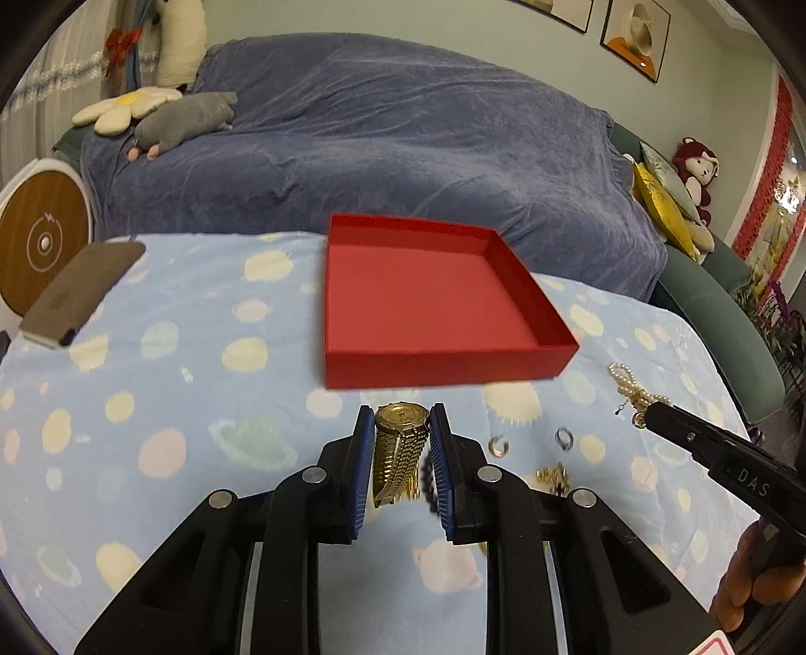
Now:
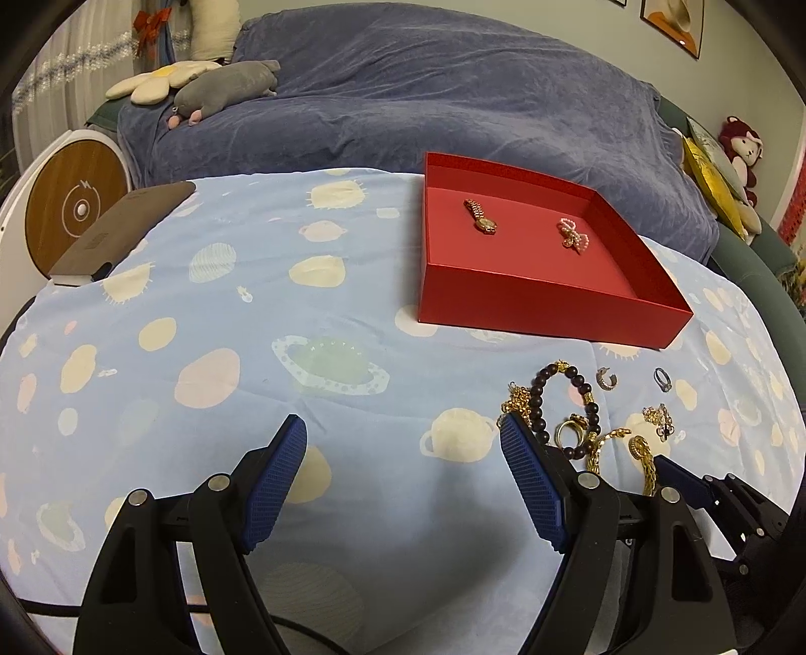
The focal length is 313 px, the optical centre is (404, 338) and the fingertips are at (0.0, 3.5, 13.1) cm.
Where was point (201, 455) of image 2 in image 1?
[162, 514]
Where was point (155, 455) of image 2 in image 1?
[128, 512]
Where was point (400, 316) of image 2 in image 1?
[309, 398]
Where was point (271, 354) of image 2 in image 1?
[208, 435]
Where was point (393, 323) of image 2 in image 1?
[304, 404]
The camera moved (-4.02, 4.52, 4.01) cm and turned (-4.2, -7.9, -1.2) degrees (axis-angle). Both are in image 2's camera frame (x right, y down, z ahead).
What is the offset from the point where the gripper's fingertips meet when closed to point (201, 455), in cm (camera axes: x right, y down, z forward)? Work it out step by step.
Match in image 1: (162, 514)
Lens distortion: too large to triangulate
Estimated depth ~ 13.4 cm
Right of the camera ~ -11.0 cm
Down from the camera ~ 6.3 cm
From the fingertips = (right, down, depth) - fingertips = (-11.0, 6.3, 13.4) - (0.0, 3.5, 13.1) = (-11.0, 2.8, 0.3) cm
Would the fingertips close on that exact spot? no
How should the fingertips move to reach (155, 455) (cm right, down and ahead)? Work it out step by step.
Match in image 1: (128, 512)
Lens distortion: too large to triangulate
Estimated depth ~ 12.6 cm
Right of the camera ~ -14.1 cm
Down from the camera ~ 6.6 cm
From the fingertips = (right, down, depth) - fingertips = (-14.1, 6.6, 12.6) - (0.0, 3.5, 13.1) = (-14.1, 3.1, -0.5) cm
Would the fingertips close on that exact spot? no
